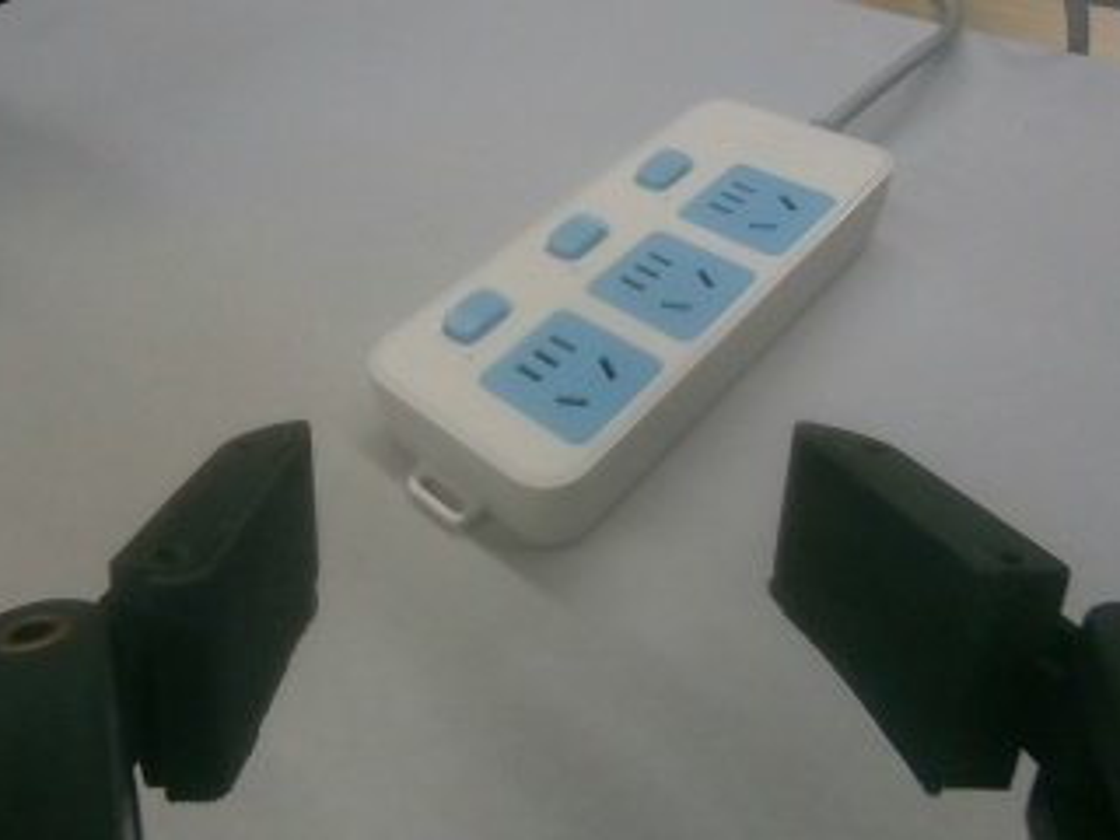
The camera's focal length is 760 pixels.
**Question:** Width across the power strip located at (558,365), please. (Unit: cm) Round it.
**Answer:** about 7 centimetres

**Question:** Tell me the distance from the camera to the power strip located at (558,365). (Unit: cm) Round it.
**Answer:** about 19 centimetres

